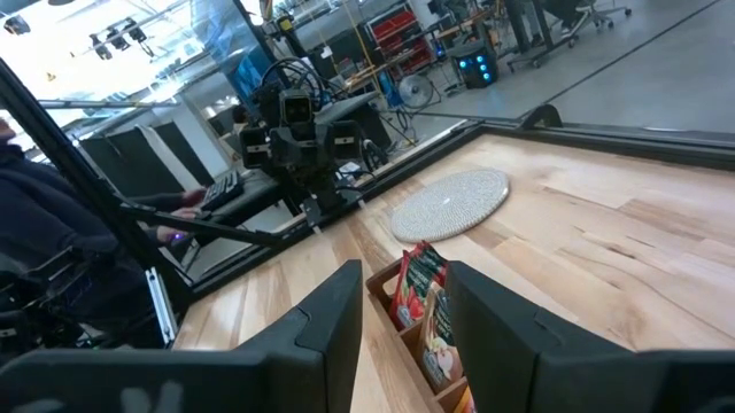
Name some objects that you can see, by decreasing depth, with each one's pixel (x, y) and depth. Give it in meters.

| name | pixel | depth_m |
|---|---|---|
| round floor fan | [416, 91] | 4.843 |
| black keyboard | [230, 186] | 1.282 |
| round woven placemat | [451, 205] | 0.572 |
| red green seasoning packet | [422, 266] | 0.358 |
| wooden divided box | [407, 341] | 0.319 |

